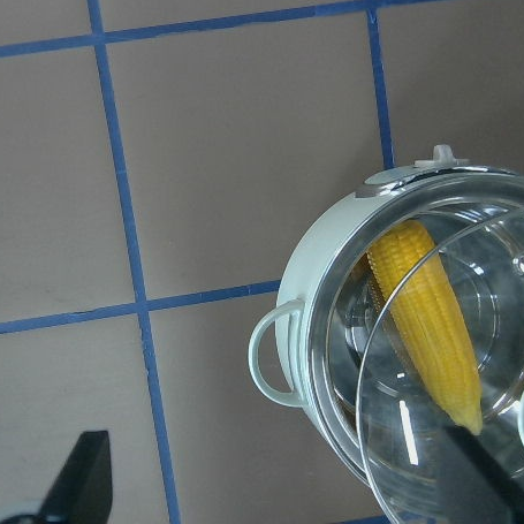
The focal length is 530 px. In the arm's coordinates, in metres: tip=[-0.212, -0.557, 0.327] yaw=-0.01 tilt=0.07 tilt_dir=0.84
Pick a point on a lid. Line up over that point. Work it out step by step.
Lid: pixel (517, 267)
Spot straight below the gripper: (224, 295)
Offset right in the image ≈ 0.241 m
Offset up in the image ≈ 0.025 m
Image right, in the arm's axes = (cos(yaw), sin(yaw)) = (cos(-0.01), sin(-0.01)) = (1.000, -0.010)
Image up, in the arm's axes = (-sin(yaw), cos(yaw)) = (0.010, 1.000)
Move = offset right * image right + offset up * image up = 0.241 * (1.000, -0.010) + 0.025 * (0.010, 1.000) = (0.241, 0.023) m
Goal = tip + move = (-0.212, -0.557) + (0.241, 0.023) = (0.029, -0.534) m
Length of the move = sqrt(0.241^2 + 0.023^2) = 0.242 m
Lined up to begin with (within 0.02 m)? 0.242 >= 0.02, so no
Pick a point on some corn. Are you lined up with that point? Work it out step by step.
Corn: pixel (425, 310)
Spot straight below the gripper: (224, 295)
Offset right in the image ≈ 0.146 m
Offset up in the image ≈ -0.002 m
Image right, in the arm's axes = (cos(yaw), sin(yaw)) = (cos(-0.01), sin(-0.01)) = (1.000, -0.010)
Image up, in the arm's axes = (-sin(yaw), cos(yaw)) = (0.010, 1.000)
Move = offset right * image right + offset up * image up = 0.146 * (1.000, -0.010) + (-0.002) * (0.010, 1.000) = (0.146, -0.003) m
Goal = tip + move = (-0.212, -0.557) + (0.146, -0.003) = (-0.066, -0.560) m
Length of the move = sqrt(0.146^2 + (-0.003)^2) = 0.146 m
Lined up (within 0.02 m)? 0.146 >= 0.02, so no
